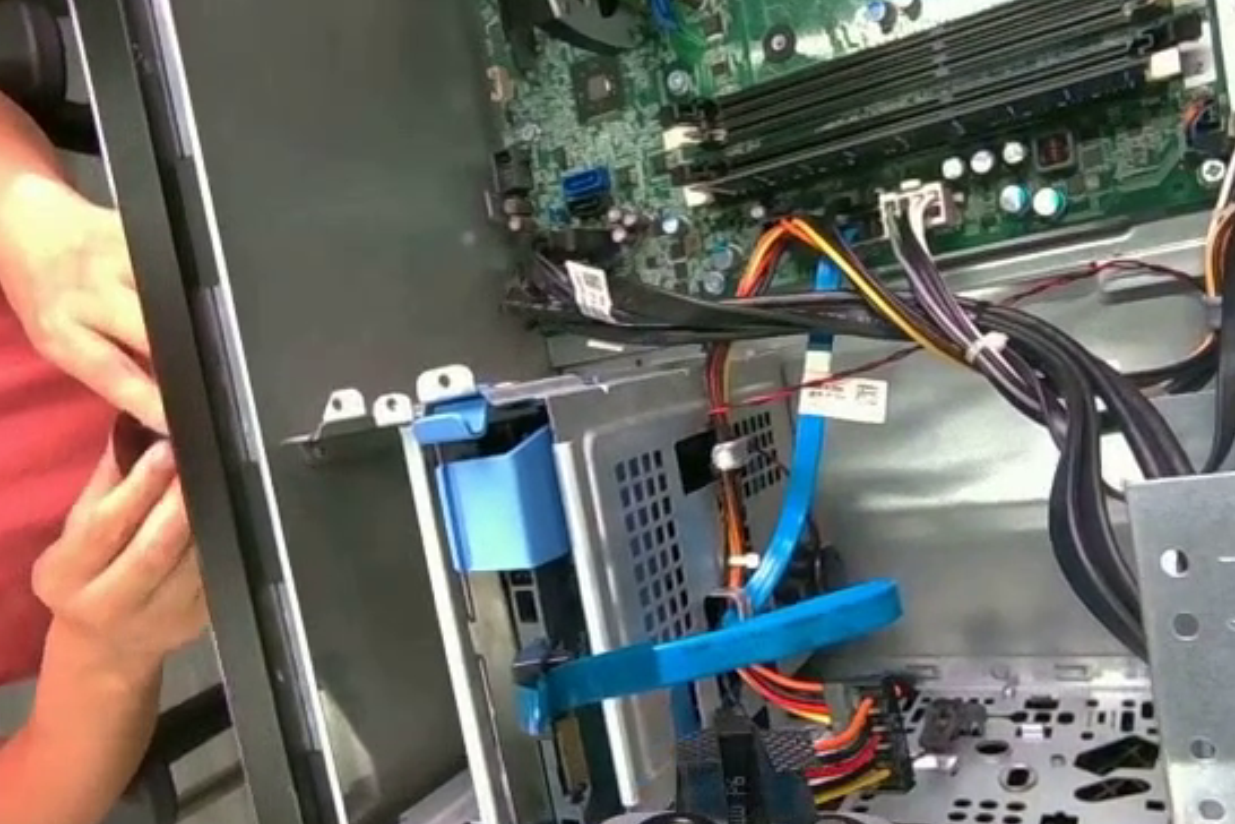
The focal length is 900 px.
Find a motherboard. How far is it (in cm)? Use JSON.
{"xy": [736, 50], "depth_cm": 30.8}
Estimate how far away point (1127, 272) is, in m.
0.267
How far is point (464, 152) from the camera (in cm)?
33.8
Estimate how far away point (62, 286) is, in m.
0.449
